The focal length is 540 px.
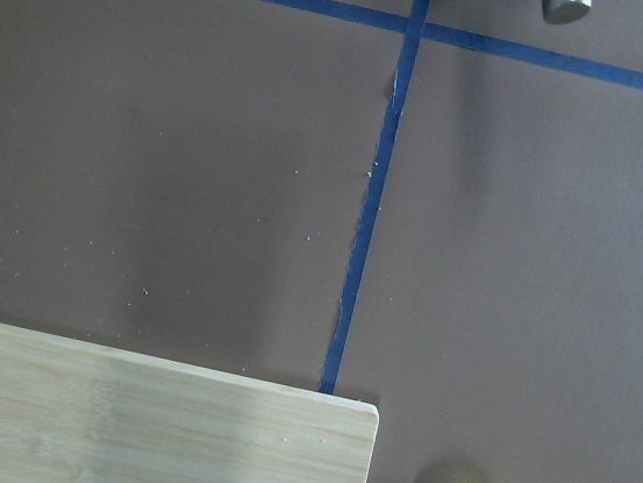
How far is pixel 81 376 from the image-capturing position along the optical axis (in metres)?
0.339

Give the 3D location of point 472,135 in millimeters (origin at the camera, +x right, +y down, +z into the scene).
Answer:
(95, -66, 336)

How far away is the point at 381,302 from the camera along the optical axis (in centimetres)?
34.4

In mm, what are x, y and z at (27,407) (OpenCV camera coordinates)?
(-186, 105, 342)

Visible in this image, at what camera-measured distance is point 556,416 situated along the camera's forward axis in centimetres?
34.4

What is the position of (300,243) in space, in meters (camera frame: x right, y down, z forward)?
(-0.013, 0.001, 0.344)

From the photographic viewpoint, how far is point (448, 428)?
34.6 centimetres

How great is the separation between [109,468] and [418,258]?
0.236 metres

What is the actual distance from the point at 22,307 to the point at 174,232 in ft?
0.368

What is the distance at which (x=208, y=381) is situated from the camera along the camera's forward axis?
33.7 cm

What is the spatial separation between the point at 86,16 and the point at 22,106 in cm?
7.1

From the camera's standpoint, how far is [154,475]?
0.341m

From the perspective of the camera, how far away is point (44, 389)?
0.341 meters

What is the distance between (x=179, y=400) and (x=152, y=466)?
0.148 feet

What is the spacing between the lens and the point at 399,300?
0.343 meters

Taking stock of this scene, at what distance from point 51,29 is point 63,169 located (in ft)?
0.291

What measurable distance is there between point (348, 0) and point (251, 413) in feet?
0.870

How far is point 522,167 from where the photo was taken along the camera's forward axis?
336 millimetres
